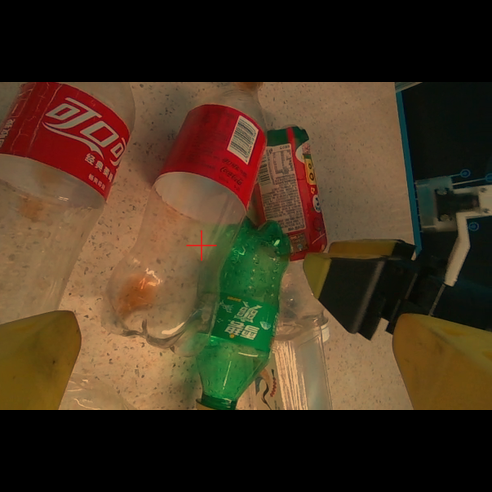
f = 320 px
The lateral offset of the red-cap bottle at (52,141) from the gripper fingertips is 8.8 cm to the left.
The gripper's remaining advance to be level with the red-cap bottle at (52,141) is 8.1 cm.
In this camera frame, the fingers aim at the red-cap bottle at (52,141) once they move up.
